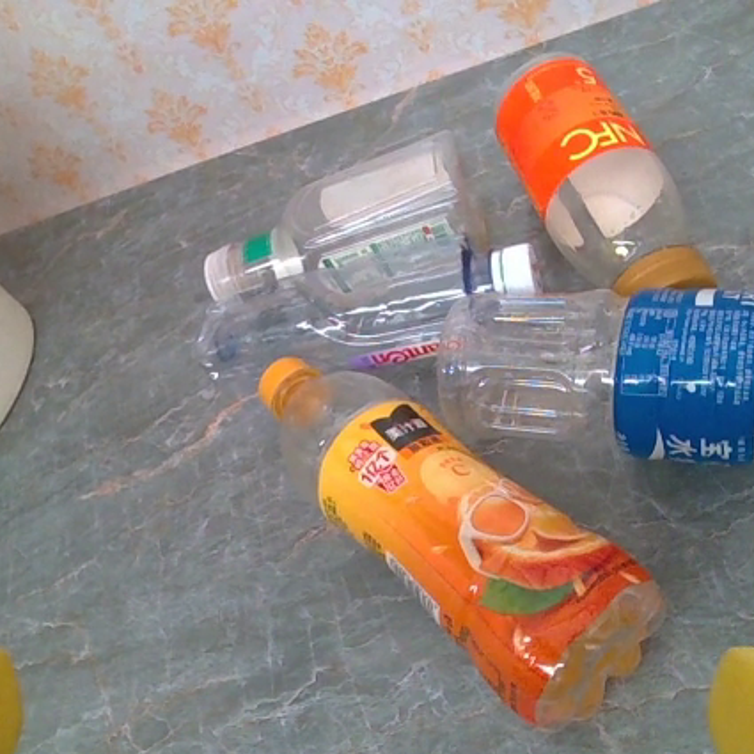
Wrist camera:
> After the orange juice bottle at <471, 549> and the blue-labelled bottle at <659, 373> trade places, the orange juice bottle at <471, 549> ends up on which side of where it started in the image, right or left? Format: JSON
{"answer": "right"}
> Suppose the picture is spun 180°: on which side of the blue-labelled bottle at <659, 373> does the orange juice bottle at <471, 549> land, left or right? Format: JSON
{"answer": "right"}
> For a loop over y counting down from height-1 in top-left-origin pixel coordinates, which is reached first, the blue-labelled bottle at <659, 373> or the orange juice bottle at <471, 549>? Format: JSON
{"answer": "the orange juice bottle"}
